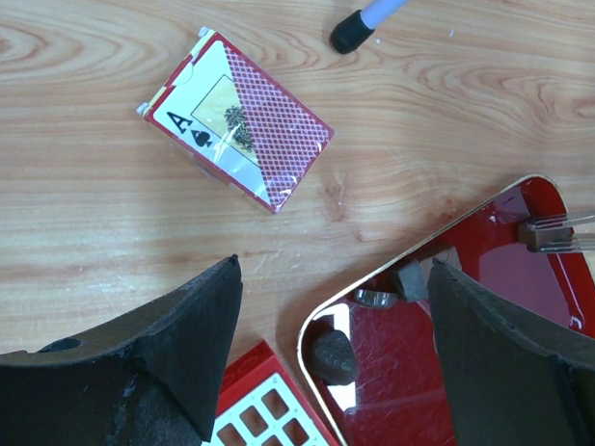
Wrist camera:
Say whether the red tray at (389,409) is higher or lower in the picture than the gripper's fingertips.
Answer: Lower.
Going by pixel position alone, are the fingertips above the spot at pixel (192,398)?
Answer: Yes.
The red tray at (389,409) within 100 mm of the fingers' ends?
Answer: No.
